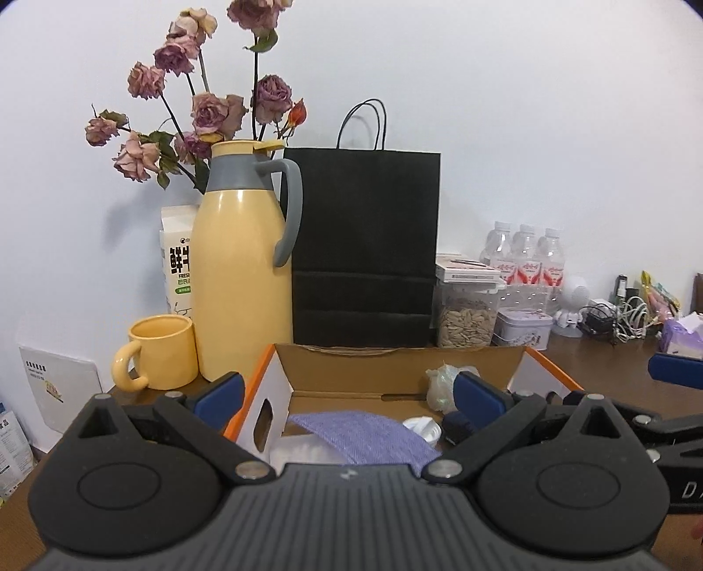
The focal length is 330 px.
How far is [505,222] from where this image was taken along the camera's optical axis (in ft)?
2.028

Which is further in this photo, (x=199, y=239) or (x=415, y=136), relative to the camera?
(x=415, y=136)

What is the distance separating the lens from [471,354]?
15.24 inches

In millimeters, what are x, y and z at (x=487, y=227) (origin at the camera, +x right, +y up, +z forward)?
(280, 135, 621)

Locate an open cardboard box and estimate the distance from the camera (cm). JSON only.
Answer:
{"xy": [395, 362], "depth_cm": 38.7}

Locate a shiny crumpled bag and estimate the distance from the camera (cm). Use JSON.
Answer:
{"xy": [444, 382], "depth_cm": 34.3}

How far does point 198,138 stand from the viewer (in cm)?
37.6

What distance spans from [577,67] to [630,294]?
1.931ft

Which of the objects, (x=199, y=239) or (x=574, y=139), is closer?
(x=199, y=239)

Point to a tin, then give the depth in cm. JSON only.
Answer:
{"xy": [522, 330], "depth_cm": 52.8}

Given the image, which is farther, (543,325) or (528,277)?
(528,277)

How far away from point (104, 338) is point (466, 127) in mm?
978

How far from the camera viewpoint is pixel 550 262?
1.959 feet

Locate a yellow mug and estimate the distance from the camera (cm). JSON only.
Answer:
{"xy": [161, 358], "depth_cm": 36.4}

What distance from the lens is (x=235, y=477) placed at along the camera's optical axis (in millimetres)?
55

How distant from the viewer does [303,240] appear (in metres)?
0.518

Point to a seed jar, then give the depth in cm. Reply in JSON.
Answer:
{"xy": [465, 316], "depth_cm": 52.8}

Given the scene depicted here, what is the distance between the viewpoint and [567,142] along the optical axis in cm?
57.0

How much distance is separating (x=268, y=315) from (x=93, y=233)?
58.0cm

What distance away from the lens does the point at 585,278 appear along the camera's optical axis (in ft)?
2.134

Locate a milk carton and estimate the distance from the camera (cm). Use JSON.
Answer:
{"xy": [177, 263], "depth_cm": 44.5}

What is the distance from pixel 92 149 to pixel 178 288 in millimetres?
504

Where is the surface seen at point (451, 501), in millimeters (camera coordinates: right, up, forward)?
(18, -38, 49)
